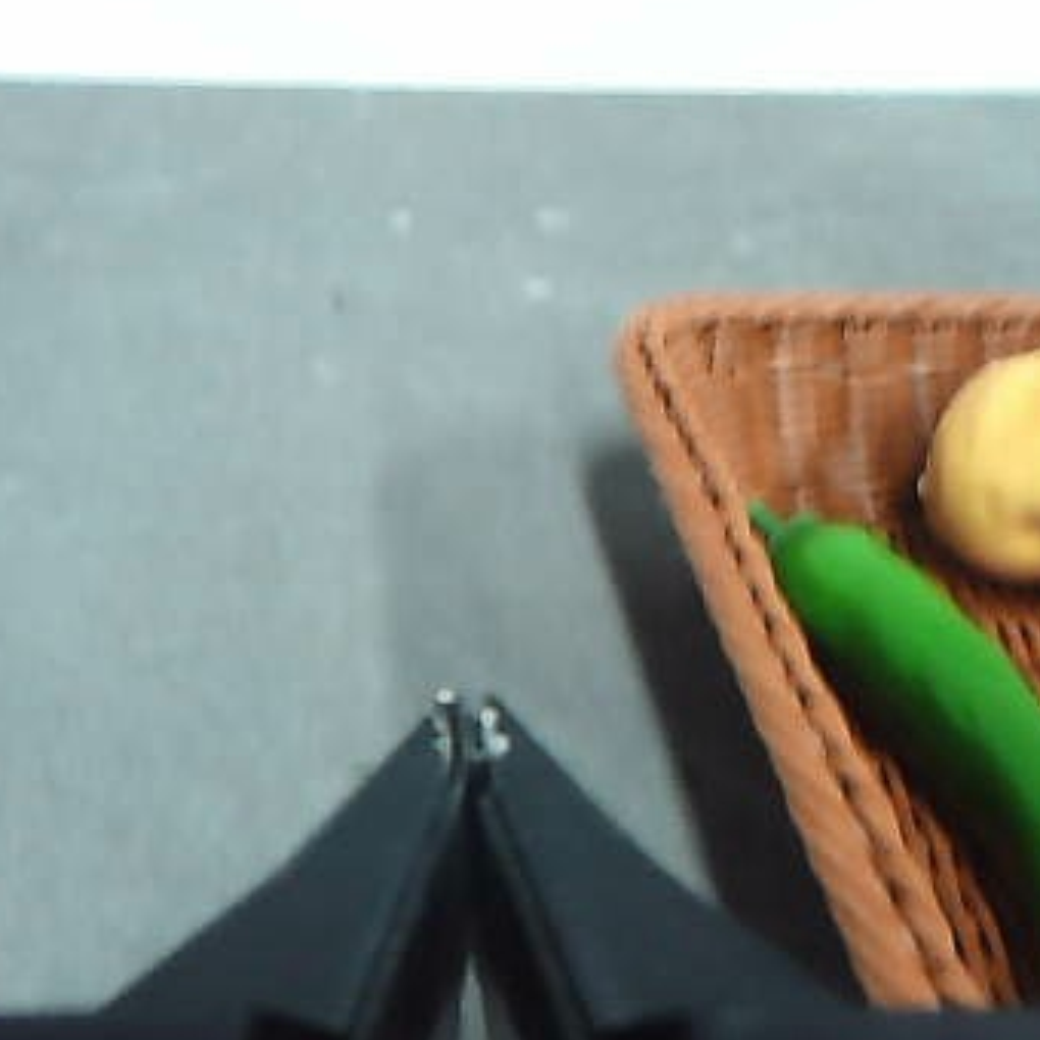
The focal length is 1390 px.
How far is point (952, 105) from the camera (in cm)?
76.9
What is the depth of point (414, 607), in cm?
35.8
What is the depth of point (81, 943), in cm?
26.4
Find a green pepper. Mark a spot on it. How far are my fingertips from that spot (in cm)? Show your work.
Where the fingertips would meet: pixel (468, 744), depth ≈ 13.3 cm
Green pepper: pixel (940, 692), depth ≈ 28.0 cm
Forward = object depth - fingertip depth = 28.0 - 13.3 = 14.7 cm
Right of the fingertips ≈ 9.5 cm
Down from the fingertips ≈ 1.9 cm
Total distance = √(forward² + right² + down²) = √(14.7² + 9.5² + 1.9²) = 17.6 cm
